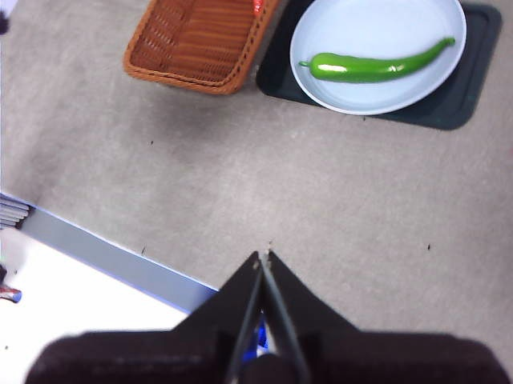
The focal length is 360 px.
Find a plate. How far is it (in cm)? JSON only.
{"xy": [362, 28], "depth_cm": 46.0}
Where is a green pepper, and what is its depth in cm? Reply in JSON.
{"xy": [332, 67], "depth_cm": 42.8}
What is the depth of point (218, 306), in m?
0.089
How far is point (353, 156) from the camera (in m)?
0.428
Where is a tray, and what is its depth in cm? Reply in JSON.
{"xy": [447, 108], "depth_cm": 40.4}
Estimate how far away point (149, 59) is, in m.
0.529
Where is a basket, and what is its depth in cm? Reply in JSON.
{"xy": [193, 44], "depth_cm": 54.4}
